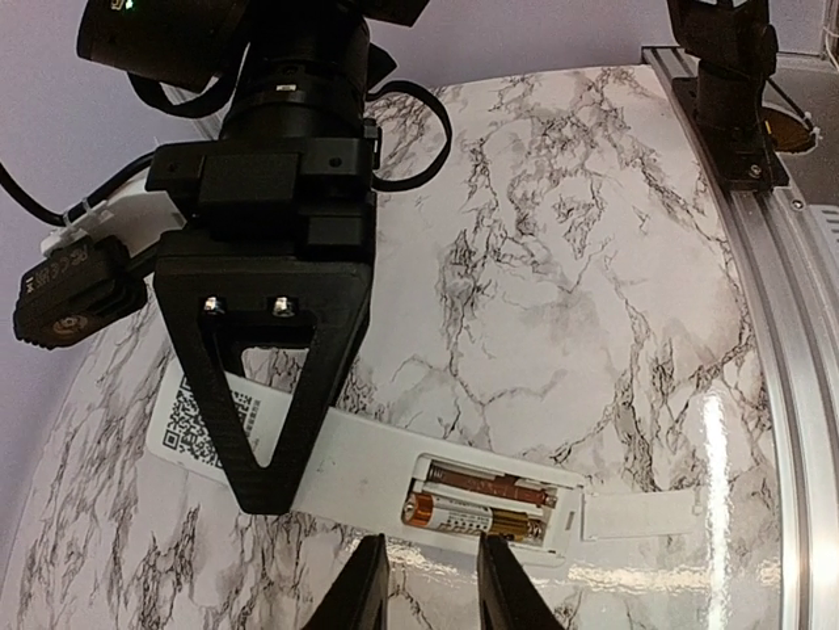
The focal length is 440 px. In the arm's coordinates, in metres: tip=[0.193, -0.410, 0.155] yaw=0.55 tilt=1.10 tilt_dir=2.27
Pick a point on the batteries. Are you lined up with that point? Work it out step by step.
Batteries: at (475, 515)
Where the gripper would land if it went straight down: (513, 587)
Gap right in the image ≈ 0.003 m
Gap up in the image ≈ 0.018 m
Image right, in the arm's axes = (cos(yaw), sin(yaw)) = (cos(0.55), sin(0.55)) = (0.853, 0.523)
Image up, in the arm's axes = (-sin(yaw), cos(yaw)) = (-0.523, 0.853)
Move = gap right × image right + gap up × image up = 0.003 × (0.853, 0.523) + 0.018 × (-0.523, 0.853) = (-0.007, 0.017) m
Goal = tip + move = (0.193, -0.410) + (-0.007, 0.017) = (0.186, -0.393) m
Length of the move = √((-0.007)² + 0.017²) = 0.018 m
Lined up (within 0.02 m)? 0.018 < 0.02, so yes
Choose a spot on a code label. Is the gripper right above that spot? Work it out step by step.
Code label: at (197, 427)
Where the gripper would land if it went straight down: (513, 587)
Gap right in the image ≈ -0.074 m
Gap up in the image ≈ 0.037 m
Image right, in the arm's axes = (cos(yaw), sin(yaw)) = (cos(0.55), sin(0.55)) = (0.853, 0.523)
Image up, in the arm's axes = (-sin(yaw), cos(yaw)) = (-0.523, 0.853)
Move = gap right × image right + gap up × image up = -0.074 × (0.853, 0.523) + 0.037 × (-0.523, 0.853) = (-0.082, -0.007) m
Goal = tip + move = (0.193, -0.410) + (-0.082, -0.007) = (0.111, -0.417) m
Length of the move = √((-0.082)² + (-0.007)²) = 0.082 m
Lined up (within 0.02 m)? 0.082 ≥ 0.02, so no
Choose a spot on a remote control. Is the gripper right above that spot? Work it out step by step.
Remote control: at (361, 460)
Where the gripper would land if it went straight down: (513, 587)
Gap right in the image ≈ -0.027 m
Gap up in the image ≈ 0.033 m
Image right, in the arm's axes = (cos(yaw), sin(yaw)) = (cos(0.55), sin(0.55)) = (0.853, 0.523)
Image up, in the arm's axes = (-sin(yaw), cos(yaw)) = (-0.523, 0.853)
Move = gap right × image right + gap up × image up = -0.027 × (0.853, 0.523) + 0.033 × (-0.523, 0.853) = (-0.040, 0.014) m
Goal = tip + move = (0.193, -0.410) + (-0.040, 0.014) = (0.153, -0.396) m
Length of the move = √((-0.040)² + 0.014²) = 0.042 m
Lined up (within 0.02 m)? 0.042 ≥ 0.02, so no
